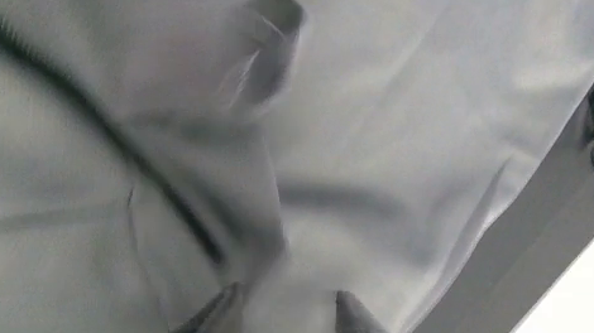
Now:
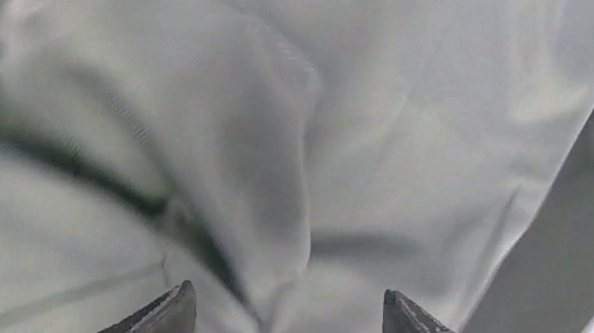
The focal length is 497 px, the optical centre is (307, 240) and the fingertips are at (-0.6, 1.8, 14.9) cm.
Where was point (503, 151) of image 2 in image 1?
[501, 119]
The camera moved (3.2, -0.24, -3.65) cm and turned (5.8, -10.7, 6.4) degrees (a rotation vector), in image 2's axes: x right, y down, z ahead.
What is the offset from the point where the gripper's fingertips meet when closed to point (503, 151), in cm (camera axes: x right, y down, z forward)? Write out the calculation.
Same point in image 1: (501, 119)
Lens distortion: small
Without the rotation = (501, 119) rotated by (-5.8, 10.7, -6.4) degrees = (598, 135)
Shift in x = 598 - 503 = 95 px
Pixels from centre = 598 - 307 = 291 px
Depth = (focal length · move right - pixels from centre · move ahead) / shift = (497 · 3.2 - 291 · (-3.65)) / 95 = (1590.4 - (-1062.15)) / 95 = 2652.55 / 95 = 27.9 cm
Right of the camera = (x - centre x) · depth / focal length = (503 - 307) · 27.9 / 497 = 11.0 cm
Down from the camera = (y - centre y) · depth / focal length = (151 - 240) · 27.9 / 497 = -5.0 cm
Offset = (right, down, depth) - fingertips = (11.0, -5.0, 27.9) - (-0.6, 1.8, 14.9) = (11.6, -6.8, 13.0) cm
Would the fingertips close on that exact spot? no
